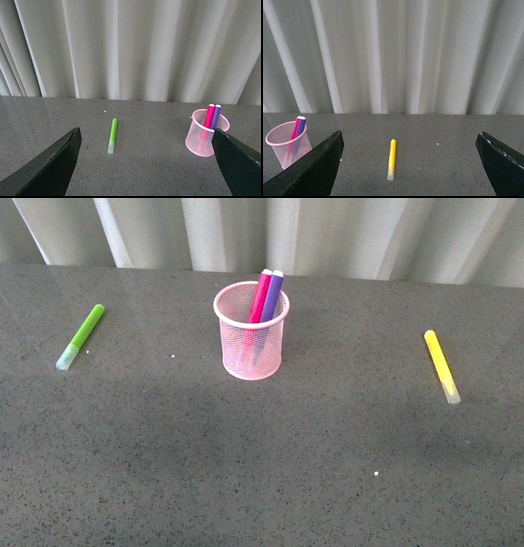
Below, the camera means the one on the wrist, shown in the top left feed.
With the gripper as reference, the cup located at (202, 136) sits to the right.
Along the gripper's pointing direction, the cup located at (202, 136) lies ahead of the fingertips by 0.225 meters.
